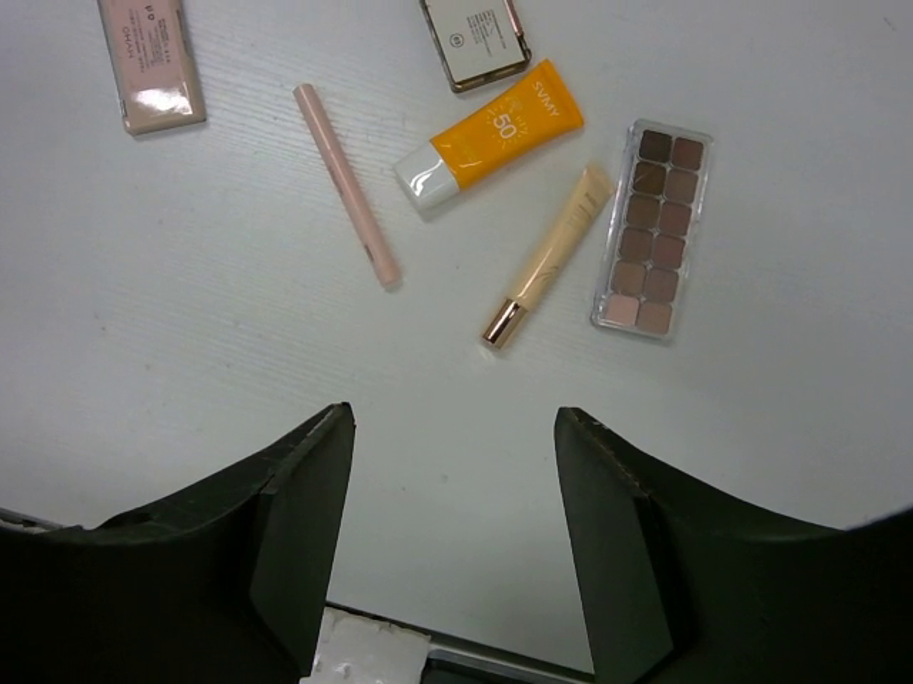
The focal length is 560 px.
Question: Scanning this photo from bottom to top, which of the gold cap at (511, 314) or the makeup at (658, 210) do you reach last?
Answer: The makeup

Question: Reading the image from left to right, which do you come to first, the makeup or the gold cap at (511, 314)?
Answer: The gold cap

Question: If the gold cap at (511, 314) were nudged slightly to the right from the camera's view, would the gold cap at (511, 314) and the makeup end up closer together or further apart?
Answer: Closer together

